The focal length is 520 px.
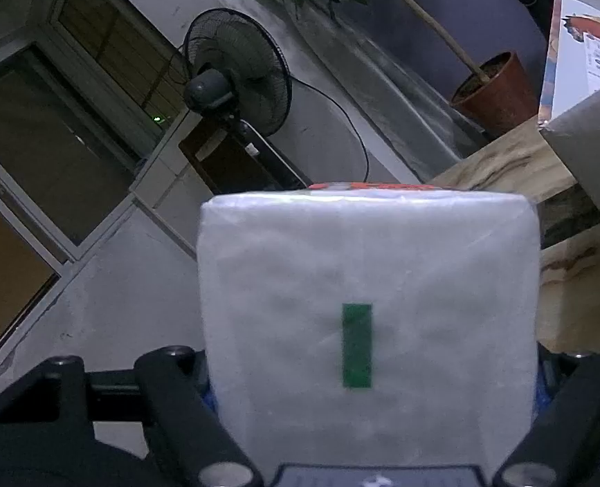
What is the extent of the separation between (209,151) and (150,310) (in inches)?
41.67

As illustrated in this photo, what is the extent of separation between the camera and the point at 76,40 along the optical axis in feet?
9.63

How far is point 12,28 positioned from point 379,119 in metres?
2.69

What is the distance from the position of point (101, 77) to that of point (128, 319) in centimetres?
154.0

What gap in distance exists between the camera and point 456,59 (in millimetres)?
1653

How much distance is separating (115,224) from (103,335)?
0.62 metres

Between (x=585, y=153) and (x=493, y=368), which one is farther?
(x=585, y=153)

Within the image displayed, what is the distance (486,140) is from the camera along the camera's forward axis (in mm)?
1645

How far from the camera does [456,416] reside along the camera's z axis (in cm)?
9.1

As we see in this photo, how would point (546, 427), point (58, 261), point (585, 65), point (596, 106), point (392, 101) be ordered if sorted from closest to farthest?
point (546, 427) < point (596, 106) < point (585, 65) < point (392, 101) < point (58, 261)

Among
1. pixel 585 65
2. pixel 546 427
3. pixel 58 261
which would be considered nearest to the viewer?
pixel 546 427

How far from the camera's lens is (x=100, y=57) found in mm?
2936

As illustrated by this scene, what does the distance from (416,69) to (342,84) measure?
1.043 feet

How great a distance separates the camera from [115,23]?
268.8cm

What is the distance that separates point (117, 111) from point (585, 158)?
319.4 cm

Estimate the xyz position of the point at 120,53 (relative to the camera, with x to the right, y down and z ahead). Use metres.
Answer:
(-1.120, -1.109, 2.838)

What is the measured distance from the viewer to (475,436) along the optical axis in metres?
0.09

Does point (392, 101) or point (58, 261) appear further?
point (58, 261)

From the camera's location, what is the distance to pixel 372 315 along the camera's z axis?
0.09 meters

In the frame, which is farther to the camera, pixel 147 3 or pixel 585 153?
pixel 147 3

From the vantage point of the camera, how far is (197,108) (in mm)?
1447

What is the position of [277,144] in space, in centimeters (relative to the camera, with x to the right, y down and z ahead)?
(-7.8, -33.2, 171.7)

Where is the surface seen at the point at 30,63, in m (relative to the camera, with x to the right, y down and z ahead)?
(-1.832, -1.129, 2.934)
